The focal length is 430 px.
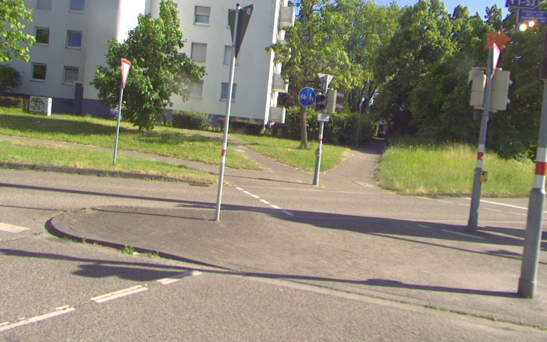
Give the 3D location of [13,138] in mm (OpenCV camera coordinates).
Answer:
(-9679, -1191, 16463)

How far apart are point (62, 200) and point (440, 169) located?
1777cm

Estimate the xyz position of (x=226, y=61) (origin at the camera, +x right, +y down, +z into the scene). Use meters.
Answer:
(-3.64, -8.29, 33.72)

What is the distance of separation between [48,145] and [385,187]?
1228 cm

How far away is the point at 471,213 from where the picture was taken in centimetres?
1123

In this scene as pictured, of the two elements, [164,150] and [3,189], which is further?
[164,150]

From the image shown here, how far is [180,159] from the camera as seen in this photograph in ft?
57.3

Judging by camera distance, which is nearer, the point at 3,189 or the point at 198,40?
the point at 3,189

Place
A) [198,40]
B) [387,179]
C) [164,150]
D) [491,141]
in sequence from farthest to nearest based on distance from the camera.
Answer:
1. [198,40]
2. [491,141]
3. [164,150]
4. [387,179]

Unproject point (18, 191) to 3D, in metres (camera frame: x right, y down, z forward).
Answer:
(-4.49, 0.35, 7.84)

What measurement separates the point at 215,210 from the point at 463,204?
28.4 feet

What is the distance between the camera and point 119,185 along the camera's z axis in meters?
10.0

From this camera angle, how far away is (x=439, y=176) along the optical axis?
19237mm

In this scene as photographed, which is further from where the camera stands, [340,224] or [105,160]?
[105,160]

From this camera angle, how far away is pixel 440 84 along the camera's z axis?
30.8m

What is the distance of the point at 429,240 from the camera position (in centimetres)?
734

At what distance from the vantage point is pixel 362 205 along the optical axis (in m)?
10.7

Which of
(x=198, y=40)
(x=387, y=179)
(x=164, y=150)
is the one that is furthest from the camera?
(x=198, y=40)

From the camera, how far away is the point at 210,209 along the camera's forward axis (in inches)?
316

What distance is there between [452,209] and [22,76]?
3486 centimetres

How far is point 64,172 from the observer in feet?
35.9

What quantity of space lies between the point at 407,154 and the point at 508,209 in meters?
10.9

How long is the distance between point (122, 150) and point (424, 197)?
12.2 metres
